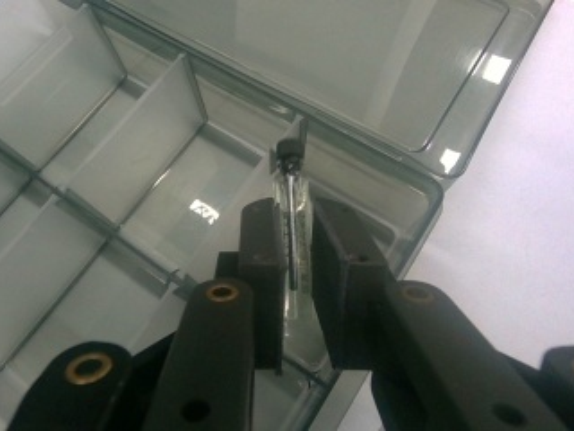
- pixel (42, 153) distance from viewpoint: 15.9 centimetres.
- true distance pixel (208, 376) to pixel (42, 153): 15.1 centimetres.
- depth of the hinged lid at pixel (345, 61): 18.2 centimetres.
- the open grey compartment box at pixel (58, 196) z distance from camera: 11.5 centimetres.
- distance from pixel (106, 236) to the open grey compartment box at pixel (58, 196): 3.6 centimetres.
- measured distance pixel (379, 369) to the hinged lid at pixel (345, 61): 14.8 centimetres.
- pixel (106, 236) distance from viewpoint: 14.8 centimetres.
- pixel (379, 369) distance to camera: 7.1 centimetres.
